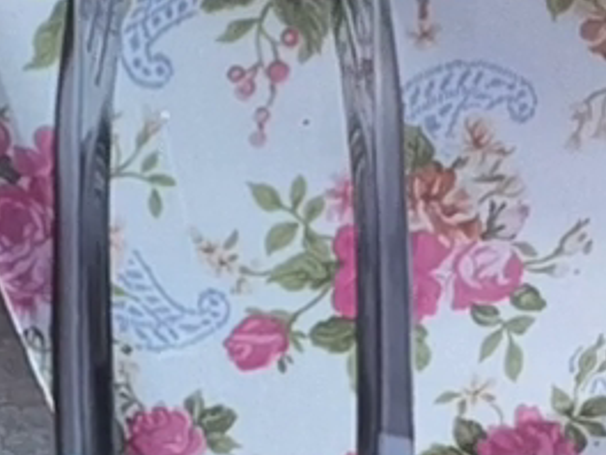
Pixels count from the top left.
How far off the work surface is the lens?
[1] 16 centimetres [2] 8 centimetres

[1]

